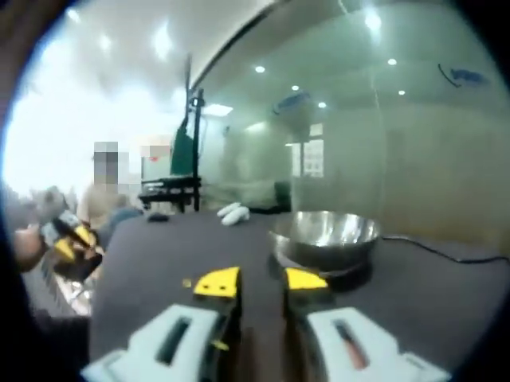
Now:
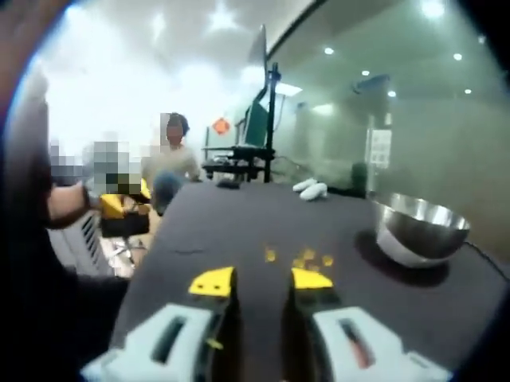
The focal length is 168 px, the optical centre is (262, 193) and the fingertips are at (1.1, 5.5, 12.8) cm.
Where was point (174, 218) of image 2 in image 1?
[117, 254]
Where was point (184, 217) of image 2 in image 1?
[125, 253]
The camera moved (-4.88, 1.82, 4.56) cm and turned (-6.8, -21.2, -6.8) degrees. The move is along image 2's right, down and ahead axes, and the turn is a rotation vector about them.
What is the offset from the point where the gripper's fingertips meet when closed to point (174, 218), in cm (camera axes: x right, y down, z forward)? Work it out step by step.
In image 1: (117, 254)
Lens distortion: too large to triangulate
Estimated depth ~ 31.1 cm
Right of the camera ~ -18.2 cm
Down from the camera ~ 5.3 cm
From the fingertips = (right, down, depth) - fingertips = (-18.2, 5.3, 31.1) - (1.1, 5.5, 12.8) = (-19.3, -0.2, 18.3) cm
If I closed now, would that point be between the fingertips? no
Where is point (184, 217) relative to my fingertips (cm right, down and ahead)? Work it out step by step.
In image 1: (125, 253)
Lens distortion: too large to triangulate
Estimated depth ~ 32.1 cm
Right of the camera ~ -16.3 cm
Down from the camera ~ 5.1 cm
From the fingertips = (right, down, depth) - fingertips = (-16.3, 5.1, 32.1) - (1.1, 5.5, 12.8) = (-17.4, -0.4, 19.3) cm
If I closed now, would that point be between the fingertips? no
